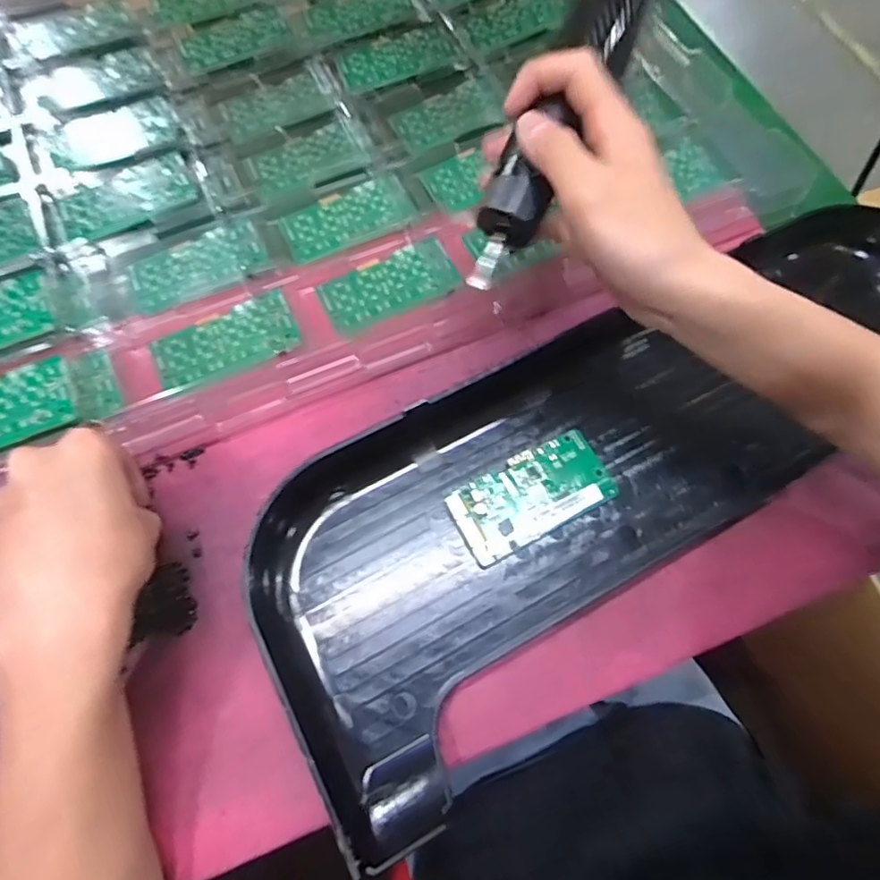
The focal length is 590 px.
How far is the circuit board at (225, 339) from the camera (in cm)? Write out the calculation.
Edge pixels: (158, 371), (292, 315)
Actual size ~ 9.7 cm
Size in pixels = sqrt((292 - 158)**2 + (371 - 315)**2) = 145 px
Depth = focal length * actual size / size in pixels = 590 * 9.7 / 145 = 39.5 cm
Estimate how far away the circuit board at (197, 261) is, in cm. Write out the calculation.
Edge pixels: (132, 292), (260, 241)
Actual size ~ 9.7 cm
Size in pixels = sqrt((260 - 132)**2 + (292 - 241)**2) = 138 px
Depth = focal length * actual size / size in pixels = 590 * 9.7 / 138 = 41.5 cm
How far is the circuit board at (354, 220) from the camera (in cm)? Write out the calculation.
Edge pixels: (286, 242), (405, 192)
Actual size ~ 9.6 cm
Size in pixels = sqrt((405 - 286)**2 + (242 - 192)**2) = 129 px
Depth = focal length * actual size / size in pixels = 590 * 9.6 / 129 = 43.9 cm
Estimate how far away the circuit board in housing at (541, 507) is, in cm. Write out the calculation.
Edge pixels: (461, 536), (600, 458)
Actual size ~ 9.5 cm
Size in pixels = sqrt((600 - 461)**2 + (536 - 458)**2) = 159 px
Depth = focal length * actual size / size in pixels = 590 * 9.5 / 159 = 35.3 cm
